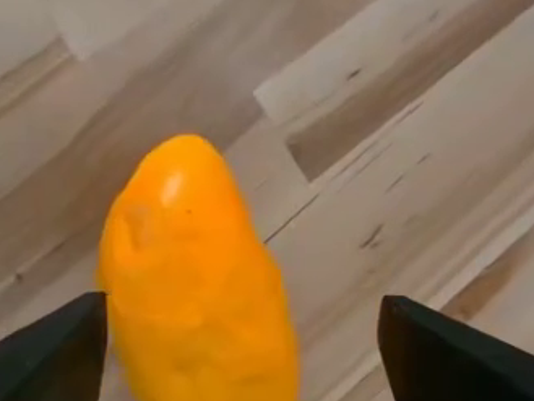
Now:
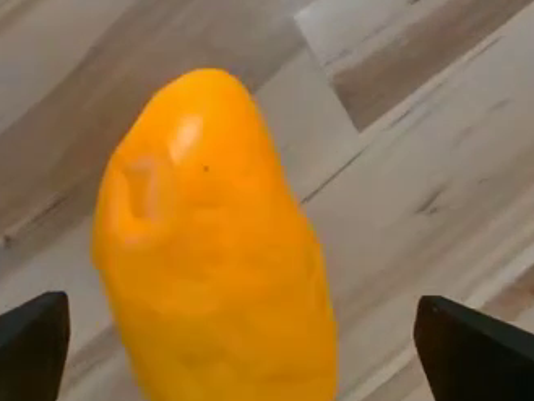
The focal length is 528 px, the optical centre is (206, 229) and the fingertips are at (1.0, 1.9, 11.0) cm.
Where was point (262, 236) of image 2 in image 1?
[234, 262]
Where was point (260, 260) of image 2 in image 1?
[234, 281]
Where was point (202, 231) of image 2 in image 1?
[187, 259]
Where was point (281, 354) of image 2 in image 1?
[253, 360]
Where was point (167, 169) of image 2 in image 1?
[158, 212]
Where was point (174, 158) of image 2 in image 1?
[163, 203]
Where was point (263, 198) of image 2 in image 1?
[234, 234]
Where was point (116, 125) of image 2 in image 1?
[111, 179]
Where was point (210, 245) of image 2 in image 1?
[193, 270]
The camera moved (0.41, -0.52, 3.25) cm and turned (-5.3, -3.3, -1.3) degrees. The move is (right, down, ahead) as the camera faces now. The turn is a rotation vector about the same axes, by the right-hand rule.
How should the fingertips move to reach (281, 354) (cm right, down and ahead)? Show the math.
Same point in image 1: (253, 360)
Lens distortion: small
Corrected for the turn = (253, 360) rotated by (5.3, 3.3, 1.3) degrees = (280, 311)
Parallax in y = 311 - 354 = -43 px
Pixels from centre = 311 - 229 = 82 px
Depth = (focal length · move down - pixels from centre · move ahead) / parallax = (528 · (-0.52) - 82 · 3.25) / (-43) = (-274.56 - 266.5) / (-43) = -541.06 / (-43) = 12.6 cm
Right of the camera = (x - centre x) · depth / focal length = (281 - 206) · 12.6 / 528 = 1.8 cm
Down from the camera = (y - centre y) · depth / focal length = (354 - 229) · 12.6 / 528 = 3.0 cm
Offset = (right, down, depth) - fingertips = (1.8, 3.0, 12.6) - (1.0, 1.9, 11.0) = (0.8, 1.1, 1.6) cm
Between the fingers? maybe
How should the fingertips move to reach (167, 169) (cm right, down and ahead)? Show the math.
Same point in image 1: (158, 212)
Lens distortion: small
Corrected for the turn = (158, 212) rotated by (5.3, 3.3, 1.3) degrees = (189, 162)
Parallax in x = 189 - 167 = 22 px
Pixels from centre = 189 - 206 = -17 px
Depth = (focal length · move right - pixels from centre · move ahead) / parallax = (528 · 0.41 - (-17) · 3.25) / 22 = (216.48 - (-55.25)) / 22 = 271.73 / 22 = 12.4 cm
Right of the camera = (x - centre x) · depth / focal length = (167 - 206) · 12.4 / 528 = -0.9 cm
Down from the camera = (y - centre y) · depth / focal length = (169 - 229) · 12.4 / 528 = -1.4 cm
Offset = (right, down, depth) - fingertips = (-0.9, -1.4, 12.4) - (1.0, 1.9, 11.0) = (-1.9, -3.3, 1.4) cm
Between the fingers? no
